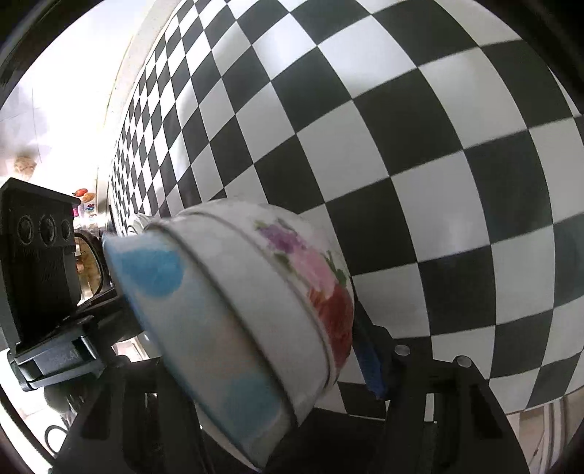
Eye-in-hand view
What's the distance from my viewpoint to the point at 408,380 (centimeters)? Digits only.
5.6
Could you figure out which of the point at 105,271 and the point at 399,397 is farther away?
point at 105,271
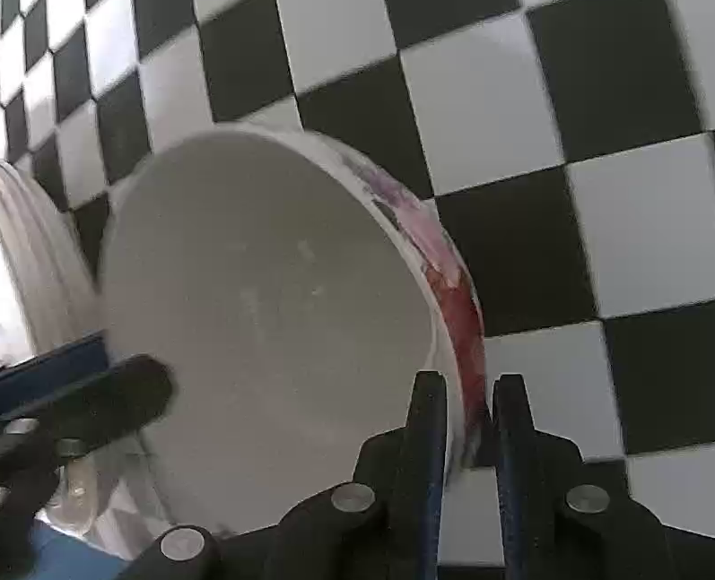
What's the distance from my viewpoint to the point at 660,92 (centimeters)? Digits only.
12.5
